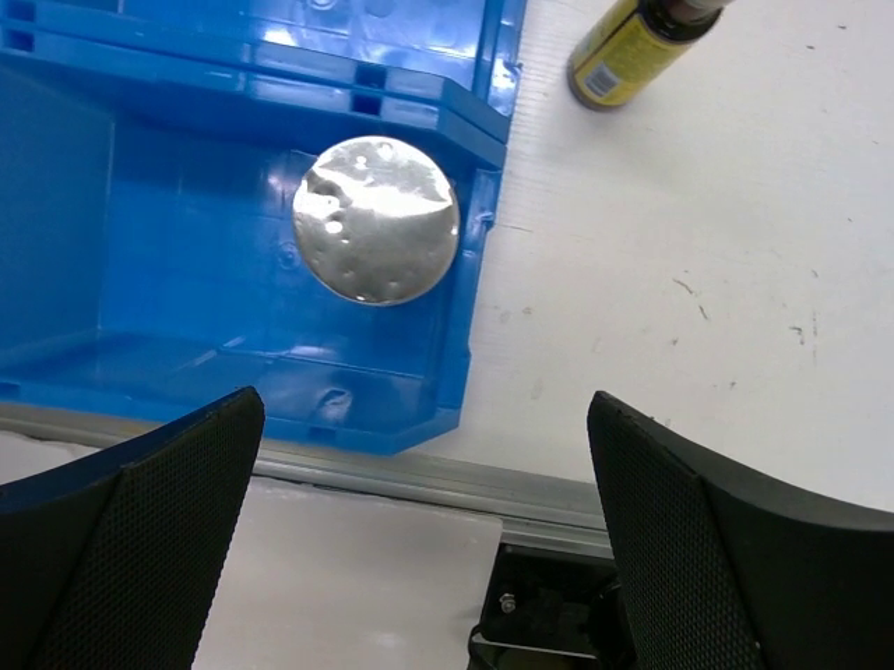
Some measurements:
(1) Forward gap along the gripper's pointing direction between gripper tips and the blue bin located at column 159, row 292 in inches? Tell me briefly.
Solution: Approx. 6.0 inches.
(2) What side-to-side motion aligns the claw with the blue bin located at column 159, row 292 in inches? Tell me briefly.
Solution: Estimate: 6.7 inches left.
(3) The slim brown yellow-labelled bottle located at column 640, row 35, left of the hand or right of it? Tell me briefly.
Solution: The answer is right.
(4) What's the remaining forward stroke to the slim brown yellow-labelled bottle located at column 640, row 35 in inches? Tell me briefly.
Solution: 6.9 inches.
